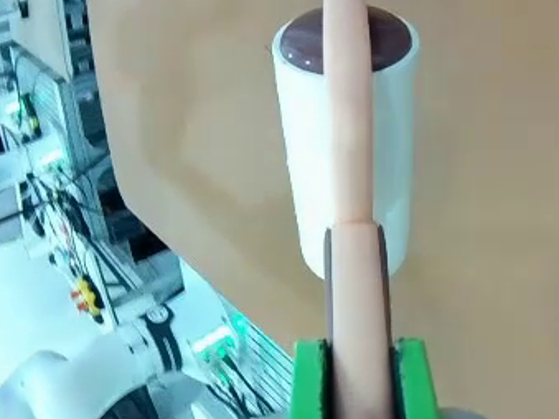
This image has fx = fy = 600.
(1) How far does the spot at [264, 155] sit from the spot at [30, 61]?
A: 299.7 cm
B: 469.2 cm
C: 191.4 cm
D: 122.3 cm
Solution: C
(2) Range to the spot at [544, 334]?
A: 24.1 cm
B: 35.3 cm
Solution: B
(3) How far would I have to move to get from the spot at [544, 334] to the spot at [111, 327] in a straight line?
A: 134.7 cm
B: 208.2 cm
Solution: B
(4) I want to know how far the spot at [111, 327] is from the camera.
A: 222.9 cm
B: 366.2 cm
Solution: A
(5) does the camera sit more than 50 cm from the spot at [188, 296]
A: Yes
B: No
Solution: A
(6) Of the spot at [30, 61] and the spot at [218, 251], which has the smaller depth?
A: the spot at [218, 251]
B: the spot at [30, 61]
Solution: A
